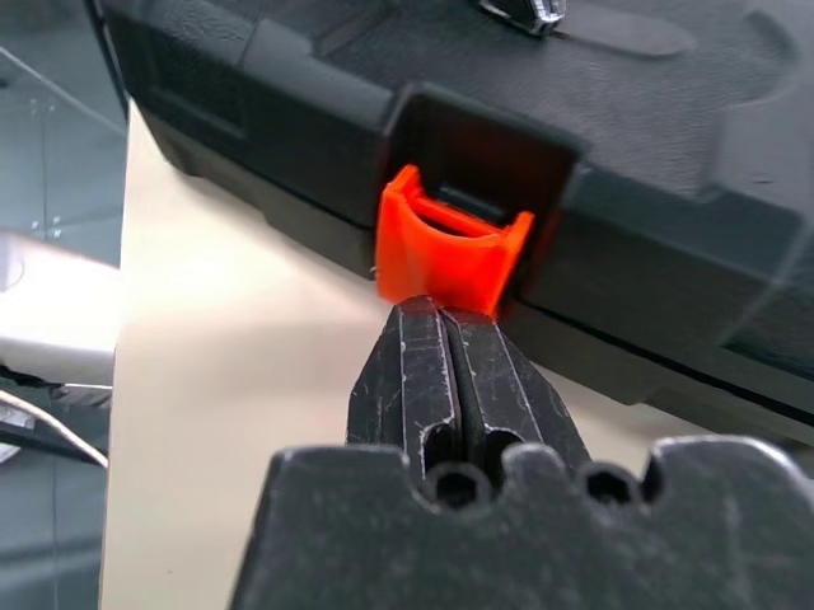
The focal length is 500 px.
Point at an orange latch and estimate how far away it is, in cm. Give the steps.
Location: (452, 248)
Opposite edges: (376, 223), (510, 276)
Apparent size = √((510 − 376)² + (276 − 223)²) = 144 px
Actual size ≈ 3.0 cm
Depth = focal length × actual size / apparent size = 500 × 3.0 / 144 = 10.4 cm
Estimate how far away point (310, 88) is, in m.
0.106
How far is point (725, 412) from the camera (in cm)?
11.3
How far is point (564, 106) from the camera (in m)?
0.102
